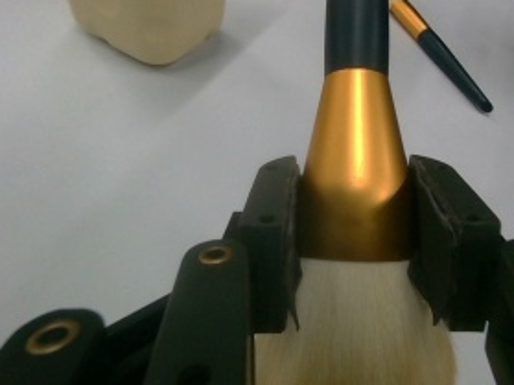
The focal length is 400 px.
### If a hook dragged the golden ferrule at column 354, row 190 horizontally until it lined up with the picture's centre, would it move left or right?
Left.

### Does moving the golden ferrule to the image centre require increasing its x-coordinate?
No.

